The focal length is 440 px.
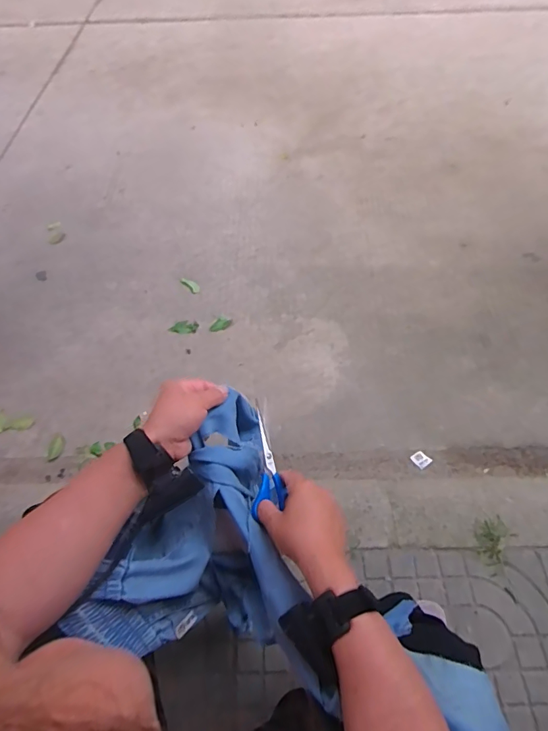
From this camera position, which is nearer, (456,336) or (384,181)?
(456,336)

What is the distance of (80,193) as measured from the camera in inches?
66.11

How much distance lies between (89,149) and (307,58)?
4.396ft

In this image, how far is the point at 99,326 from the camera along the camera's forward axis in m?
1.372

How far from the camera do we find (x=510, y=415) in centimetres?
115.9

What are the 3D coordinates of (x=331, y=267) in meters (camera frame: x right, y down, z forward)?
(0.187, -0.318, 1.432)

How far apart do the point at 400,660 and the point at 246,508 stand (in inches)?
8.43

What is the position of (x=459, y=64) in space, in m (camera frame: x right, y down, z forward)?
(0.971, -1.574, 2.305)

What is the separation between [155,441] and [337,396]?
2.578ft

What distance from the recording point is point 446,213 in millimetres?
1547

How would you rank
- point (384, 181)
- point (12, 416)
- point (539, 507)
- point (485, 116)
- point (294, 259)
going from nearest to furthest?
point (539, 507)
point (12, 416)
point (294, 259)
point (384, 181)
point (485, 116)

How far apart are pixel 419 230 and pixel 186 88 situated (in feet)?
4.839

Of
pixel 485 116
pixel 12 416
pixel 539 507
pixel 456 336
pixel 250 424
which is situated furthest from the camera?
pixel 485 116

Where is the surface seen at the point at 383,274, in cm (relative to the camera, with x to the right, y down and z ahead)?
(35.5, -29.3, 142.4)

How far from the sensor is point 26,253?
5.005ft

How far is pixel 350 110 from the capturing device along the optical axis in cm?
202.5

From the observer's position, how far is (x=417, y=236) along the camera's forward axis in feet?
4.906

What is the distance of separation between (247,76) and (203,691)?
102.73 inches

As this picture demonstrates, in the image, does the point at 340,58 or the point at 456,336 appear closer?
the point at 456,336

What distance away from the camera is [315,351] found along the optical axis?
126.6 cm

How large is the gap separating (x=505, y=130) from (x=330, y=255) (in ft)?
3.415

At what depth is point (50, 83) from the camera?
7.383 ft

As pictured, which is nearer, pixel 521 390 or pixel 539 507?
pixel 539 507
